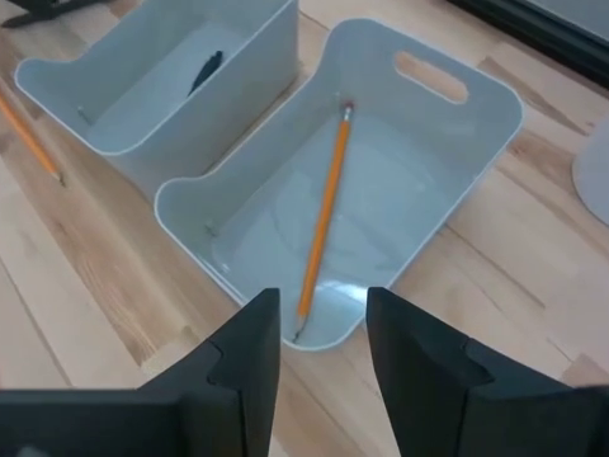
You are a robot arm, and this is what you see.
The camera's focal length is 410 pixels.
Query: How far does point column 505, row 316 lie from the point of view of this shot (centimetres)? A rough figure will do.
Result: 27 cm
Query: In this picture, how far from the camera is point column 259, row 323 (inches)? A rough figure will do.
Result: 3 in
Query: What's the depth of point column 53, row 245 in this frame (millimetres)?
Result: 324 mm
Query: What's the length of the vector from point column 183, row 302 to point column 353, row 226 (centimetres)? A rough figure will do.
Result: 14 cm
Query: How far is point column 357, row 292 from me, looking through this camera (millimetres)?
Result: 284 mm
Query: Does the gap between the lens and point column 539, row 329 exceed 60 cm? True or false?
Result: false
